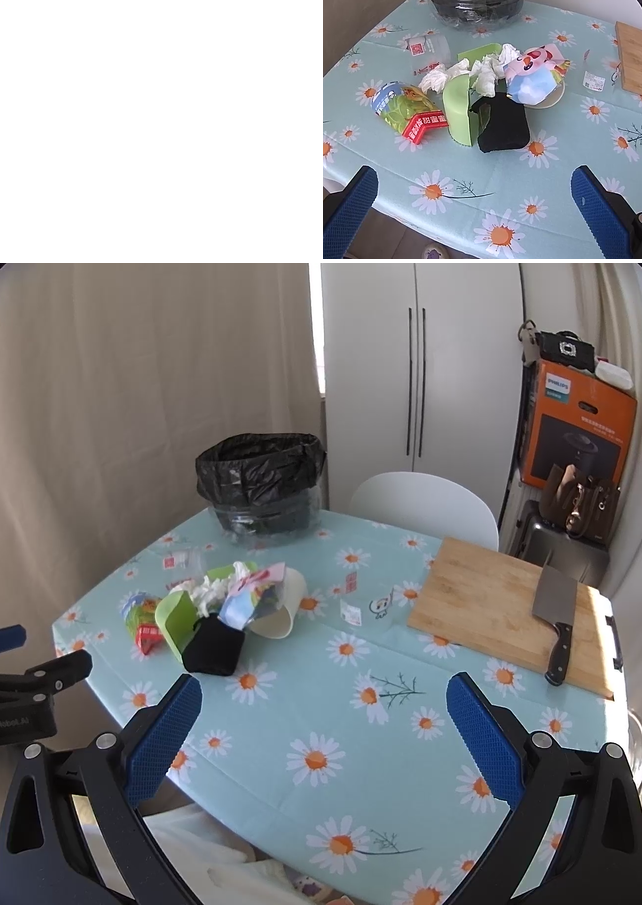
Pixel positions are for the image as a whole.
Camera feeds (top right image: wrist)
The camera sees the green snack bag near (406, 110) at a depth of 0.326 meters.
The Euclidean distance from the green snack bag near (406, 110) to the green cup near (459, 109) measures 0.090 meters.
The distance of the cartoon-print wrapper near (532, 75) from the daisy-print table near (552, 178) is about 0.143 meters.
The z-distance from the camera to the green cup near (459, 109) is 0.286 meters.
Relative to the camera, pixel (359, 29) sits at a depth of 0.714 meters.
